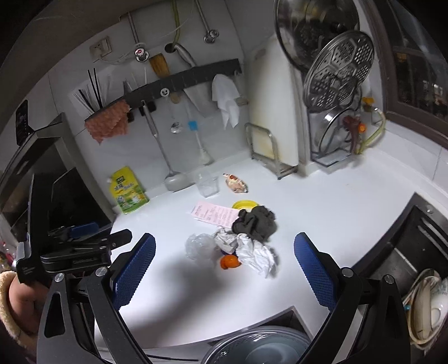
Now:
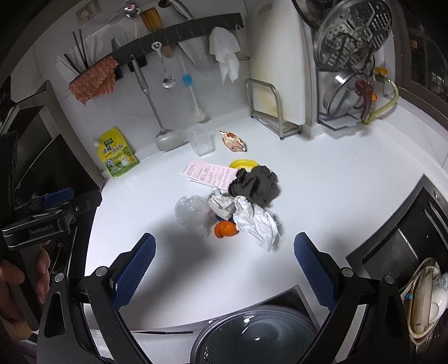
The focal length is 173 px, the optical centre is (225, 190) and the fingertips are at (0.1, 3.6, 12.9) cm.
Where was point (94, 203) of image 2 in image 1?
[126, 241]
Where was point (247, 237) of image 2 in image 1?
[248, 267]
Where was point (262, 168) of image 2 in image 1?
[261, 208]
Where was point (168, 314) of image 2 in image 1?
[181, 337]
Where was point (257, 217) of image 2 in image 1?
[256, 251]
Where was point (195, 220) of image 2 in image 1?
[203, 255]
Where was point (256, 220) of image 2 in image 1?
[256, 253]
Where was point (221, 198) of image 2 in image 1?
[225, 236]
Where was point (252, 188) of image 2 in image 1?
[252, 226]
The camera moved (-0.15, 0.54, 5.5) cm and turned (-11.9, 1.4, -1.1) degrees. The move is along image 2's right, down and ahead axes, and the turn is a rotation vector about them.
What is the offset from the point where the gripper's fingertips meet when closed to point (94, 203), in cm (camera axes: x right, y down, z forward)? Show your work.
Same point in image 1: (126, 241)
Lens distortion: too large to triangulate
Estimated depth ≈ 14.4 cm
Right of the camera ≈ -13.9 cm
Down from the camera ≈ 1.4 cm
Offset = (right, down, depth) - fingertips = (-13.9, 1.4, 14.4) - (0.1, 3.6, 12.9) = (-14.0, -2.2, 1.5) cm
Is that point where the fingertips would close? no
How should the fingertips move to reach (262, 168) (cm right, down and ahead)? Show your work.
Same point in image 1: (261, 208)
Lens distortion: small
Corrected for the turn = (261, 208) rotated by (11.9, -1.4, 1.1) degrees = (257, 173)
Shift in x = 257 - 262 = -5 px, too small to triangulate
Estimated depth ≈ 36.6 cm
Right of the camera ≈ 8.1 cm
Down from the camera ≈ -4.9 cm
Offset = (right, down, depth) - fingertips = (8.1, -4.9, 36.6) - (0.1, 3.6, 12.9) = (8.0, -8.5, 23.7) cm
Is that point where the fingertips would close? no
